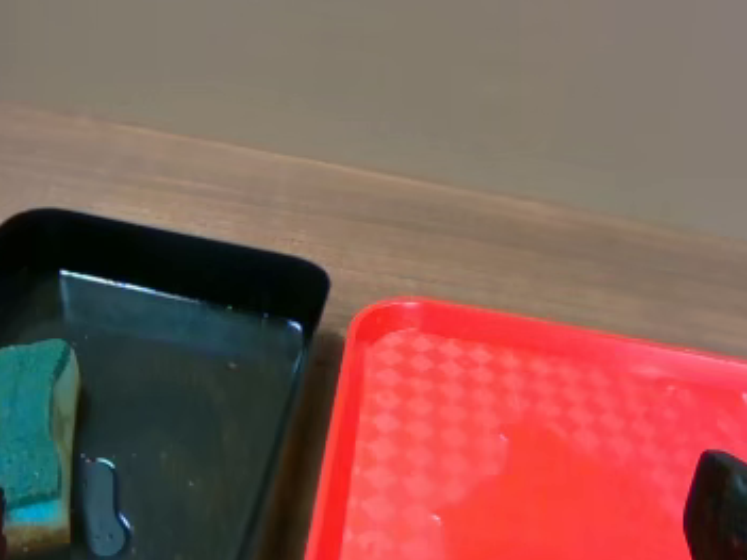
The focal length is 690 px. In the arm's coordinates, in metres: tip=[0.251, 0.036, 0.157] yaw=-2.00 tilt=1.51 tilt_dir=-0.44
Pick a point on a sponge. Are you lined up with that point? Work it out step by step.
Sponge: pixel (5, 405)
Going straight down, the gripper lands: below the image
Gap right in the image: about -0.120 m
Gap up in the image: about 0.150 m
Image right, in the arm's axes = (cos(yaw), sin(yaw)) = (cos(-2.00), sin(-2.00)) = (-0.416, -0.909)
Image up, in the arm's axes = (-sin(yaw), cos(yaw)) = (0.909, -0.416)
Move = gap right * image right + gap up * image up = -0.120 * (-0.416, -0.909) + 0.150 * (0.909, -0.416) = (0.186, 0.047) m
Target = tip + move = (0.251, 0.036) + (0.186, 0.047) = (0.437, 0.083) m
Length of the move = sqrt(0.186^2 + 0.047^2) = 0.192 m
Lined up (within 0.02 m)? 0.192 >= 0.02, so no
